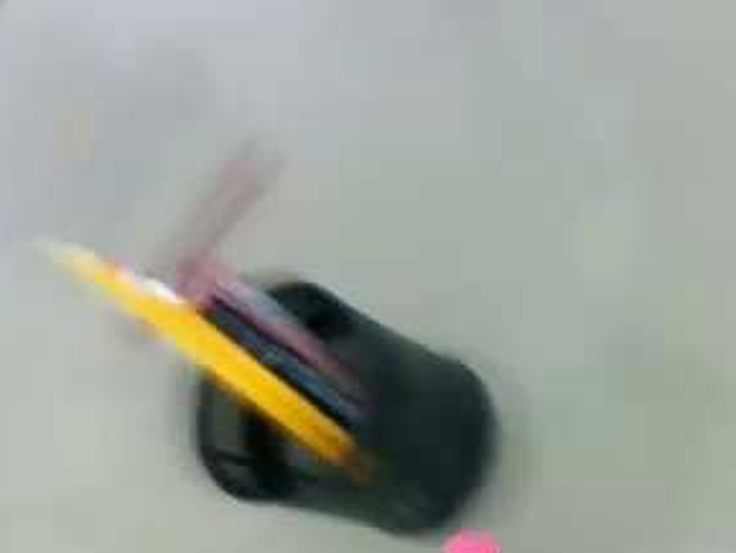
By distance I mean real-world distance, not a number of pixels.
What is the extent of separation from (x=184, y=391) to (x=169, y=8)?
297 millimetres

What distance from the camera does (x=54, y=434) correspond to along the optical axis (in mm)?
559

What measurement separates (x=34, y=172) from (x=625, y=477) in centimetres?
51.4

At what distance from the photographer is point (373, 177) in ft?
1.555

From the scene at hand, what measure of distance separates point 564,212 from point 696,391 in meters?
0.103

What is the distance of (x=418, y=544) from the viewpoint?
38.8 centimetres

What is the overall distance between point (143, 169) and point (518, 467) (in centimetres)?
33.9

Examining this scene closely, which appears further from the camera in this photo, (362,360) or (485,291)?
(485,291)

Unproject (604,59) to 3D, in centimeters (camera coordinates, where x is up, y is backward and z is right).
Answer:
(10.3, -41.7, 10.8)

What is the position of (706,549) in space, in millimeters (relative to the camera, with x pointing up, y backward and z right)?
(-100, -316, 125)

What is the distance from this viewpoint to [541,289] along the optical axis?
15.60 inches

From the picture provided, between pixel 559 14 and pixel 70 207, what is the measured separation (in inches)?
14.40

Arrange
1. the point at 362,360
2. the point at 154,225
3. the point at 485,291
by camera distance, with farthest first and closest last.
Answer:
the point at 154,225 > the point at 485,291 > the point at 362,360

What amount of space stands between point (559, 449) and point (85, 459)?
30.3 cm

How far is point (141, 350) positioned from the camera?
536mm

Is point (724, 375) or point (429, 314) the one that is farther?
point (429, 314)

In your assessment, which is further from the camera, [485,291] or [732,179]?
[485,291]

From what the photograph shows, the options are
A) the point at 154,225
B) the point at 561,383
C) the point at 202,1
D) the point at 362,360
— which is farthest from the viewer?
the point at 202,1

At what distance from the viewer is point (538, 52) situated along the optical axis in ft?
1.445

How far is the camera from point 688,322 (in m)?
0.352

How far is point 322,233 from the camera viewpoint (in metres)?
0.482

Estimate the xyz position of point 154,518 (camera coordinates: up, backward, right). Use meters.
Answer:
(-0.129, -0.485, -0.119)

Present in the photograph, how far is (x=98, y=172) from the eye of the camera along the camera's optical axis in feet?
2.051
